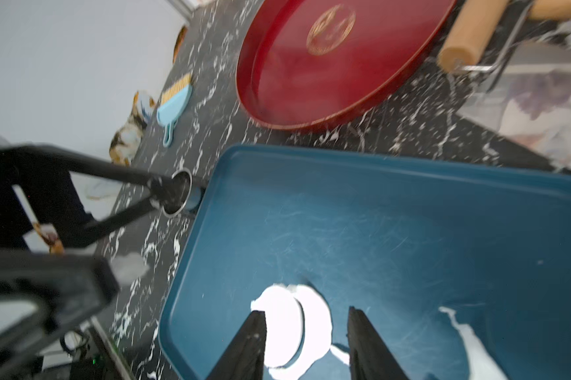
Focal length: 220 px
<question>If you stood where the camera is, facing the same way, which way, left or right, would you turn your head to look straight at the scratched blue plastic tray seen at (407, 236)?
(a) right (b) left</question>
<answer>a</answer>
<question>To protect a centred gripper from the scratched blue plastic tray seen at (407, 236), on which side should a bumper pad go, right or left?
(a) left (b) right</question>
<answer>b</answer>
